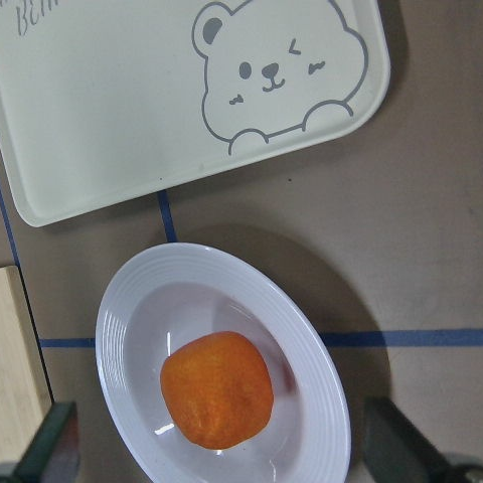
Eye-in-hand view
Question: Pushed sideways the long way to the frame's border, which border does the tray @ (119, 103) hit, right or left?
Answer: right

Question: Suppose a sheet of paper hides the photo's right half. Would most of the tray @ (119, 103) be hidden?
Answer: no

